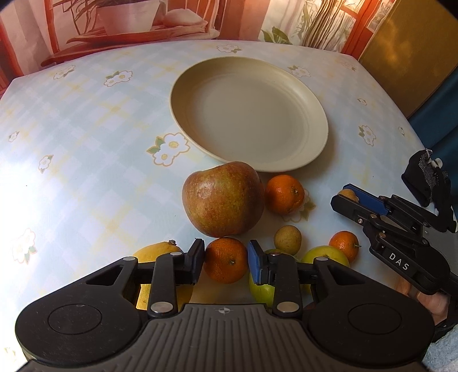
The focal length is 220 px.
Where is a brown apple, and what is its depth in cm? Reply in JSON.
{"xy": [223, 198], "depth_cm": 14.8}
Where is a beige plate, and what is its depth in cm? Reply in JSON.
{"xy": [240, 109], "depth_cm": 25.6}
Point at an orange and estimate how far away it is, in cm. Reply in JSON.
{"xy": [226, 257], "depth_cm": 14.7}
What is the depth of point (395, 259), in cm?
13.5
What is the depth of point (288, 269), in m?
0.09
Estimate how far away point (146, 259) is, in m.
0.13
